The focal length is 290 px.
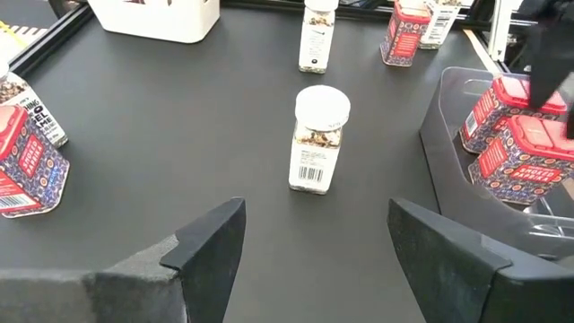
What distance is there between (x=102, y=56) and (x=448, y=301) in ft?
1.741

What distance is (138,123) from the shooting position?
358 mm

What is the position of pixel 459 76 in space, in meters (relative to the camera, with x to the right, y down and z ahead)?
(0.201, -0.104, 0.340)

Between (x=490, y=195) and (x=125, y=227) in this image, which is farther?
(x=125, y=227)

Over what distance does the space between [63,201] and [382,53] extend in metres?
0.492

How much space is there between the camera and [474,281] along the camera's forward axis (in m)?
0.063

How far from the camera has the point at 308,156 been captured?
26.4 centimetres

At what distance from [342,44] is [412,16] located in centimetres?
12.3

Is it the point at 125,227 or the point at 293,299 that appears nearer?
the point at 293,299

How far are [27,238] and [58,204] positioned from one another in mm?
37

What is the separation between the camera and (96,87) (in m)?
0.395

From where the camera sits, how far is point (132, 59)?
1.445 ft

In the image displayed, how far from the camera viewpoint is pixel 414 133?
0.379m

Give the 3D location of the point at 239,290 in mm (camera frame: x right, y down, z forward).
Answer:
(-42, 106, 244)

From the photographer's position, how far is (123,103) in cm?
37.9

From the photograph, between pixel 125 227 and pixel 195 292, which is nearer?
pixel 195 292

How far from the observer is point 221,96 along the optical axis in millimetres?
400

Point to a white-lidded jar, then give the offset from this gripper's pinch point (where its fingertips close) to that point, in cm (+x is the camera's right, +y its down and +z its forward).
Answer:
(319,139), offset (1.6, -4.0, 13.6)
